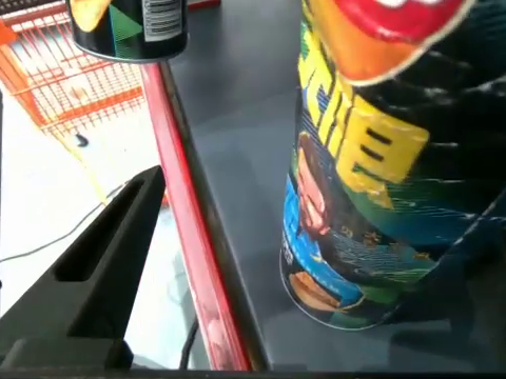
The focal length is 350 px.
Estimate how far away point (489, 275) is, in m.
0.091
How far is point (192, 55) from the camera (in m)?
0.306
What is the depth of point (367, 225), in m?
0.087
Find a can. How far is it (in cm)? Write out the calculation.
Position in the image: (127, 31)
Opposite edges: (73, 31), (187, 31)
Size in pixels = 187 - 73 = 114 px
True size ≈ 6.3 cm
Distance from the camera = focal length * true size / size in pixels = 350 * 6.3 / 114 = 19.3 cm
